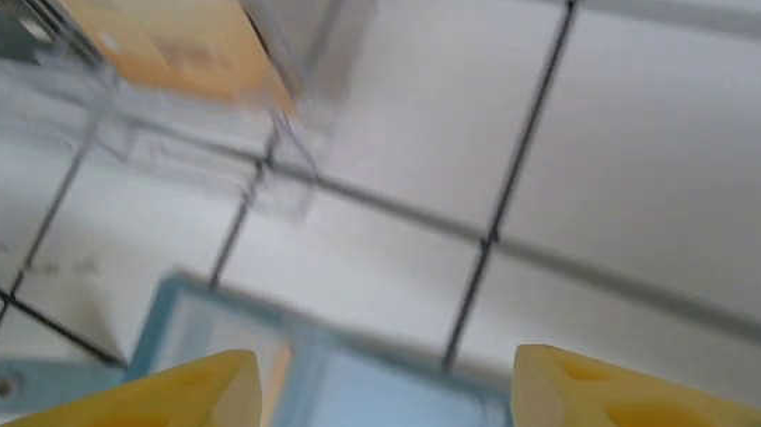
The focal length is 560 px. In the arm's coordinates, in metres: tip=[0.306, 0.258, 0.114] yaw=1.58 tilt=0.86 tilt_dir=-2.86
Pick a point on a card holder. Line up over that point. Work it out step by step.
Card holder: pixel (175, 41)
Spot straight below the gripper: (478, 376)
Offset right in the image ~ -0.087 m
Offset up in the image ~ 0.111 m
Image right, in the arm's axes = (cos(yaw), sin(yaw)) = (cos(1.58), sin(1.58)) = (-0.009, 1.000)
Image up, in the arm's axes = (-sin(yaw), cos(yaw)) = (-1.000, -0.009)
Move = offset right * image right + offset up * image up = -0.087 * (-0.009, 1.000) + 0.111 * (-1.000, -0.009) = (-0.110, -0.088) m
Target = tip + move = (0.306, 0.258) + (-0.110, -0.088) = (0.196, 0.170) m
Distance to move = sqrt((-0.110)**2 + (-0.088)**2) = 0.141 m
Already lined up (within 0.02 m)? 0.141 >= 0.02, so no
